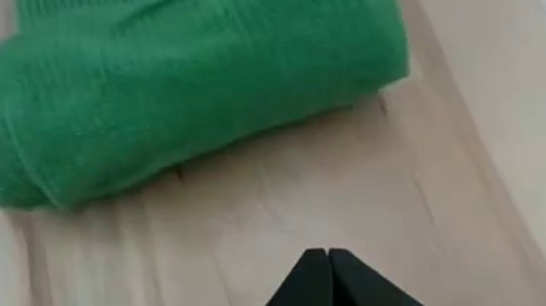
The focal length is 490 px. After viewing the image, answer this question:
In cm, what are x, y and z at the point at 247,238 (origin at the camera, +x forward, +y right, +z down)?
(13.0, -0.7, 2.3)

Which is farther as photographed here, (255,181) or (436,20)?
(436,20)

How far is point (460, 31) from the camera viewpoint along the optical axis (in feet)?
0.51

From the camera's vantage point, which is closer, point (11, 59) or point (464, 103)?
point (11, 59)

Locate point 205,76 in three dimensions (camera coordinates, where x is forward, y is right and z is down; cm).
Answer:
(11.9, -1.6, -1.8)

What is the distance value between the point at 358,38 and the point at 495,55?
53 mm

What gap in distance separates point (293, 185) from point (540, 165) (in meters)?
0.07

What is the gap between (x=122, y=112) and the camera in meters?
0.12

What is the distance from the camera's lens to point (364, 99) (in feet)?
0.48

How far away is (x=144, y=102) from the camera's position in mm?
117

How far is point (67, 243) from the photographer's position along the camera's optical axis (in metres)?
0.13

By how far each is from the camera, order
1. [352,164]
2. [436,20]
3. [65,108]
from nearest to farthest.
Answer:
1. [65,108]
2. [352,164]
3. [436,20]

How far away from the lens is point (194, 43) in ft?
0.40

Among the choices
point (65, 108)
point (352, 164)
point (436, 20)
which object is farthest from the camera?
point (436, 20)

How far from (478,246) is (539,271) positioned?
0.01 metres

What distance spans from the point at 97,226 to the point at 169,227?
2.0 cm

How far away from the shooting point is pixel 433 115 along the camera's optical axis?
14.2cm

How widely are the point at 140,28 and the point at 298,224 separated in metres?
0.07

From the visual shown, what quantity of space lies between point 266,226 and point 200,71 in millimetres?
43

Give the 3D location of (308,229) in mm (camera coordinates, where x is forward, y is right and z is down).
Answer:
(130, 9, 20)

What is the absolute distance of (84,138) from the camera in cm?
11.6

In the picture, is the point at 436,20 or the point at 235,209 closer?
the point at 235,209

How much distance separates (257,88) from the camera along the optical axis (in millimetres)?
122
